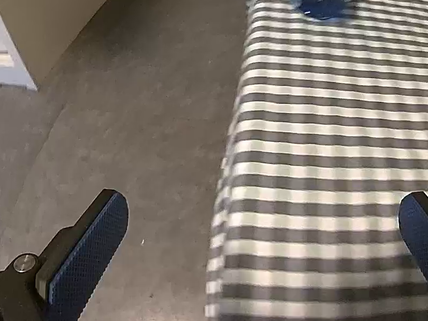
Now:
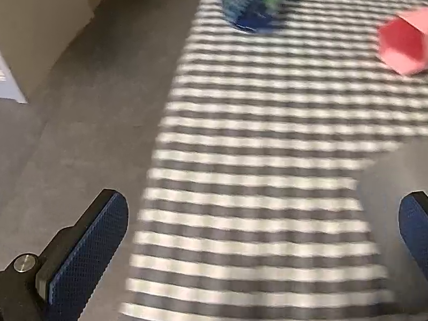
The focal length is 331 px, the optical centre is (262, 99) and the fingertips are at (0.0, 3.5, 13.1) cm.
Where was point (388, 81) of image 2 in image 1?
out of view
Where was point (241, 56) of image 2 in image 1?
[316, 47]
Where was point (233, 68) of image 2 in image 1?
[310, 59]
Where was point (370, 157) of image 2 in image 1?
out of view
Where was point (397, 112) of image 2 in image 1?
out of view
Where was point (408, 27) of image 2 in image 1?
out of view
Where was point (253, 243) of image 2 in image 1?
[366, 244]
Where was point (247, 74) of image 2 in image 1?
[327, 68]
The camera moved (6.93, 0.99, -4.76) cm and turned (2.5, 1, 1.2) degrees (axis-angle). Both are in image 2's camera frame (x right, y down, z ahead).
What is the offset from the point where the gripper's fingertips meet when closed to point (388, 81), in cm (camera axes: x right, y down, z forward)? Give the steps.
Same point in image 1: out of view, so can't triangulate
Depth ≈ 34.0 cm
Right of the camera ≈ 13.6 cm
Down from the camera ≈ -2.0 cm
From the fingertips = (right, down, depth) − fingertips = (13.6, -2.0, 34.0) − (0.0, 3.5, 13.1) = (13.6, -5.5, 20.9) cm
Is that point where the fingertips would close? no
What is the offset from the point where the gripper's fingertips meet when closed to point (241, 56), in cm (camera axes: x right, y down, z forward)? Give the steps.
Same point in image 1: (316, 47)
Lens distortion: small
With the camera's turn undone = (316, 47) rotated by (-2.5, -1, -1.2) degrees = (309, 61)
Parallax in x = 309 − 241 = 68 px
Pixels from centre = 309 − 262 = 47 px
Depth = (focal length × move right − pixels from centre × move ahead) / parallax = (331 × 6.93 − 47 × (-4.76)) / 68 = (2293.83 − (-223.72)) / 68 = 2517.55 / 68 = 37.0 cm
Right of the camera = (x − centre x) × depth / focal length = (241 − 262) × 37.0 / 331 = -2.3 cm
Down from the camera = (y − centre y) × depth / focal length = (56 − 99) × 37.0 / 331 = -4.8 cm
From the fingertips = (right, down, depth) − fingertips = (-2.3, -4.8, 37.0) − (0.0, 3.5, 13.1) = (-2.3, -8.3, 23.9) cm
Is that point where the fingertips would close? no
